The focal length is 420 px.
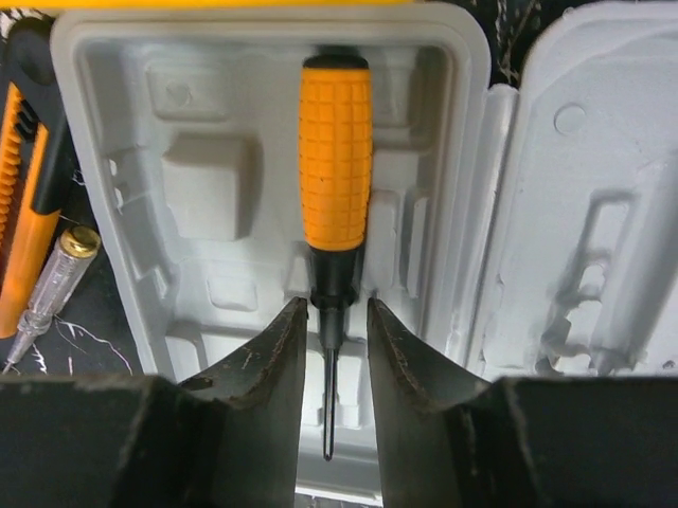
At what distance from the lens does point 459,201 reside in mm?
120

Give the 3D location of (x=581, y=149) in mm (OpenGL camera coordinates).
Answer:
(72, 33, -125)

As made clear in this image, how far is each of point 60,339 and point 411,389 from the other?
209 millimetres

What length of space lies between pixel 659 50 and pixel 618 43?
17 millimetres

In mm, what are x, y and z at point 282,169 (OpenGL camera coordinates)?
(-21, 30, -140)

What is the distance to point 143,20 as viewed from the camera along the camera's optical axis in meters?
0.110

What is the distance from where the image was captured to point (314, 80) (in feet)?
0.361

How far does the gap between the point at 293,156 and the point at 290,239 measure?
0.030m

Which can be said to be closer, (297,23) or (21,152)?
(297,23)

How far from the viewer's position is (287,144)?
136 millimetres

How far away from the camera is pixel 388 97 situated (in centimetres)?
12.9

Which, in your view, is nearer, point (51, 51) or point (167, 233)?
point (51, 51)

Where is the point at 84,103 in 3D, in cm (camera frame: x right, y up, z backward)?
(-7.7, 4.6, -12.2)

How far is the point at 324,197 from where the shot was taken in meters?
0.122

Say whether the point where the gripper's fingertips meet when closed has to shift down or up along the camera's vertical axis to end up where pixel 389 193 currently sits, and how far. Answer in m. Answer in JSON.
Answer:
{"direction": "up", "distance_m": 0.040}

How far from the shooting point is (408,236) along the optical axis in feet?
0.439

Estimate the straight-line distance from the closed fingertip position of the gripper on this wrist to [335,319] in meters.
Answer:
0.003

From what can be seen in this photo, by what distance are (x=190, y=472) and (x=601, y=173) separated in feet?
0.442

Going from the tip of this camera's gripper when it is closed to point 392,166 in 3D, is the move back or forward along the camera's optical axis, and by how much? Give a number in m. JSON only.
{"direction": "back", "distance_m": 0.023}

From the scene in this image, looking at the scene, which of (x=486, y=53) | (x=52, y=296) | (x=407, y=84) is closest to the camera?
(x=486, y=53)

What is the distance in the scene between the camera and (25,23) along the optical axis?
120 mm

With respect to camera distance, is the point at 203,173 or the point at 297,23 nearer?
the point at 297,23

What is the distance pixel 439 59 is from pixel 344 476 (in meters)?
0.181

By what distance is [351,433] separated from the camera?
191 millimetres

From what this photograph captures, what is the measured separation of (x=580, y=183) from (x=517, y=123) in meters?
0.036

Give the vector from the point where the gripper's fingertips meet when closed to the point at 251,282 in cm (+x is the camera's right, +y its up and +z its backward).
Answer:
(-3.4, 1.0, -1.5)

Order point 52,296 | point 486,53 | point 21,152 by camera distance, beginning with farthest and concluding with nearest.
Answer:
point 52,296
point 21,152
point 486,53
